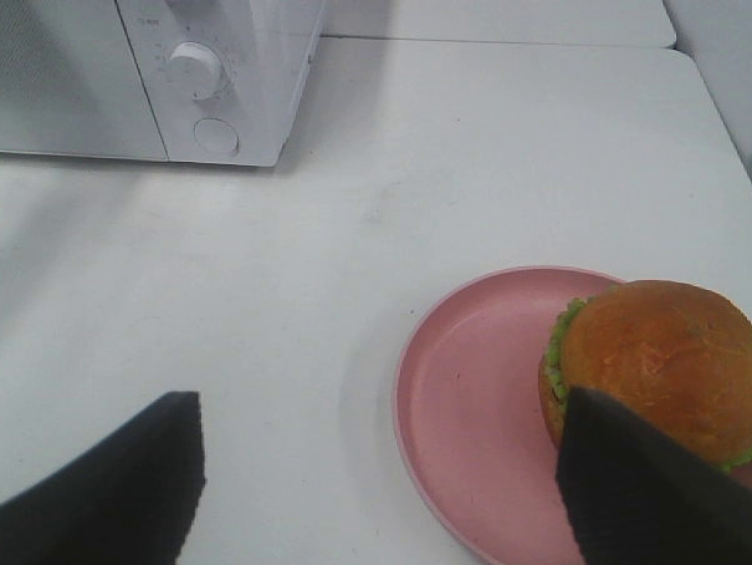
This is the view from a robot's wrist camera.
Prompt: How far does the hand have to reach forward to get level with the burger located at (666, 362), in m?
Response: 0.151 m

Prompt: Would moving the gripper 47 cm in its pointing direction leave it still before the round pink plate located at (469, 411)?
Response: no

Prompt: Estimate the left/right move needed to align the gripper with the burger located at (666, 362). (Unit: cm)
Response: 13.5 cm to the right

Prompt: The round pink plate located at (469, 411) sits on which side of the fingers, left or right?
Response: right

